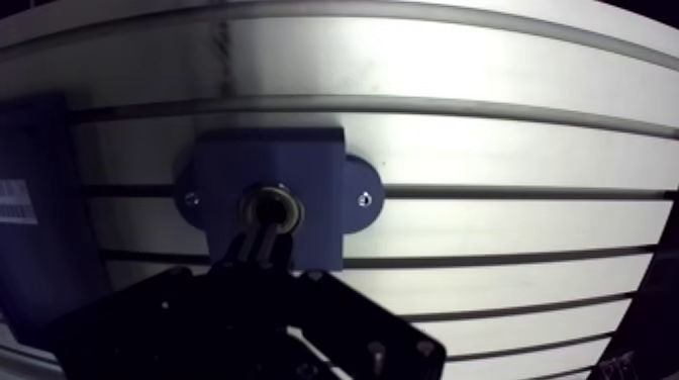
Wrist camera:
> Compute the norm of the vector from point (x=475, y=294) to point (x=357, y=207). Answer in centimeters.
11.8
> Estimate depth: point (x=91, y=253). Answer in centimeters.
22.4
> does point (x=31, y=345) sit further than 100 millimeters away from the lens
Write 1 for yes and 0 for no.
1
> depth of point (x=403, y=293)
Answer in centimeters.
25.3
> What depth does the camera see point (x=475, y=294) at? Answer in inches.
10.0
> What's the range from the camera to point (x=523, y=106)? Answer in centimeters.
20.1
